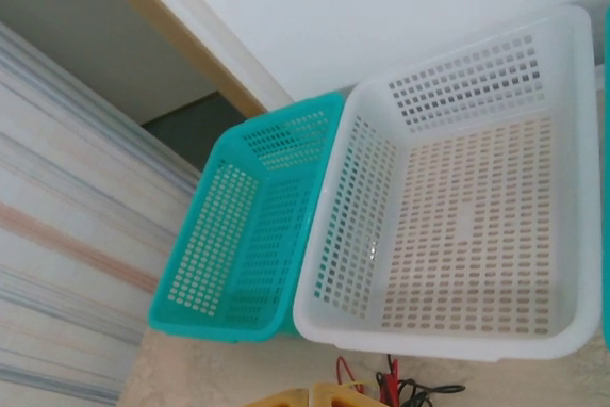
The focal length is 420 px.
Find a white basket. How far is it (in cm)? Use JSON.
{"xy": [454, 242], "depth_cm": 46.8}
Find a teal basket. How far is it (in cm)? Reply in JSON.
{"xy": [227, 287], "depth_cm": 67.3}
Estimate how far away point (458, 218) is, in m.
0.48
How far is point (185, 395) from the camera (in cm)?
63.3
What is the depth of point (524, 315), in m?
0.39
